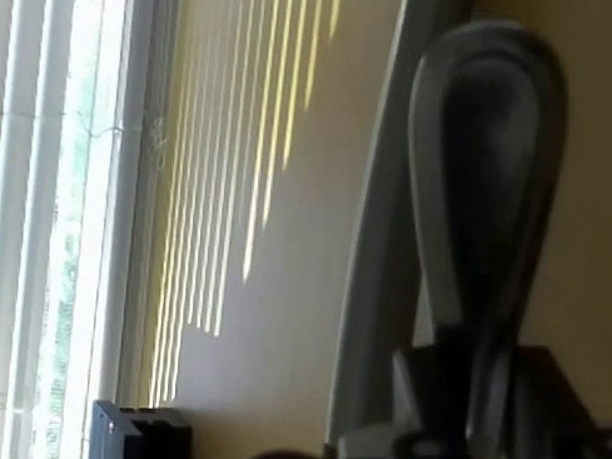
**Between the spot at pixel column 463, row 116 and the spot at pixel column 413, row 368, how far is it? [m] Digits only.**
0.044

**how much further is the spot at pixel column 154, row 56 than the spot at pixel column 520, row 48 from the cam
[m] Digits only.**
0.492

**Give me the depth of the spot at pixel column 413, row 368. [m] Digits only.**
0.158

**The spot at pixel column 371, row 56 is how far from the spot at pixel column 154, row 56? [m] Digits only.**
0.322

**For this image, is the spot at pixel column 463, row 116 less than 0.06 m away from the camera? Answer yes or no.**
No

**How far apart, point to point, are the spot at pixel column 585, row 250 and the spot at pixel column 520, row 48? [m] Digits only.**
0.092

